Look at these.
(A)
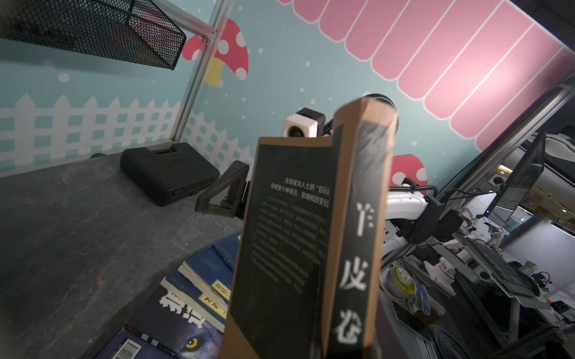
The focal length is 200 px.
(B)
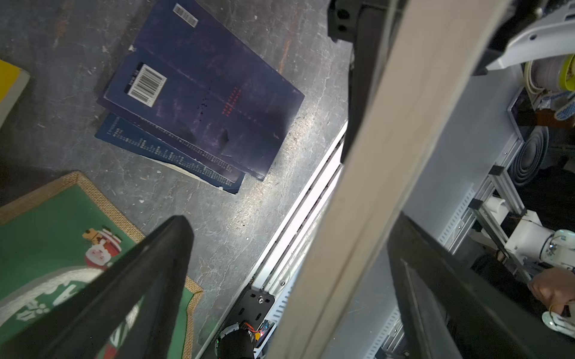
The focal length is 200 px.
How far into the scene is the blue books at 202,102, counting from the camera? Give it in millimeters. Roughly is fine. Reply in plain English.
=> The estimated depth of the blue books at 202,102 from the camera is 302 millimetres.
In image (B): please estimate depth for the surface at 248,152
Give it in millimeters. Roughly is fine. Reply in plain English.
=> The surface at 248,152 sits 325 millimetres from the camera.
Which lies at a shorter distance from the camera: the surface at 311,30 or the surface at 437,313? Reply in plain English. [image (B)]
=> Comparing how far the surface at 311,30 and the surface at 437,313 are from the camera, the nearer is the surface at 437,313.
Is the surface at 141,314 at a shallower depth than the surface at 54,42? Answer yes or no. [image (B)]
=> yes
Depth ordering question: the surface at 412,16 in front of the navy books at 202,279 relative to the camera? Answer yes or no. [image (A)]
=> no
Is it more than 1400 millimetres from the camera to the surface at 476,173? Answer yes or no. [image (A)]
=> no
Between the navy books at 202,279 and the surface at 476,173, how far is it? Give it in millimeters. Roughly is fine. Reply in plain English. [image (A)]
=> The surface at 476,173 and the navy books at 202,279 are 863 millimetres apart.
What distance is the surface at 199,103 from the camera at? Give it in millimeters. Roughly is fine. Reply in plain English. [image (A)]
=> The surface at 199,103 has a depth from the camera of 844 millimetres.
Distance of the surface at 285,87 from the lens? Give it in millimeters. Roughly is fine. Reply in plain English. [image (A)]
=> Measured from the camera, the surface at 285,87 is 746 millimetres away.
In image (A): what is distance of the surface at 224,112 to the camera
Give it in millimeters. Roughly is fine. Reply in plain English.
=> The camera depth at the surface at 224,112 is 826 millimetres.
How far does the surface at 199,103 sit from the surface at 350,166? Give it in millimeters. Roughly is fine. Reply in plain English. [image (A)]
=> From the surface at 350,166 to the surface at 199,103 it is 916 millimetres.
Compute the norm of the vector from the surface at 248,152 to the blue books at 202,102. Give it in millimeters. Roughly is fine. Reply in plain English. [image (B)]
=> From the surface at 248,152 to the blue books at 202,102 it is 97 millimetres.
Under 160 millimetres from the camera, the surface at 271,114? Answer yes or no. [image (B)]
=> no
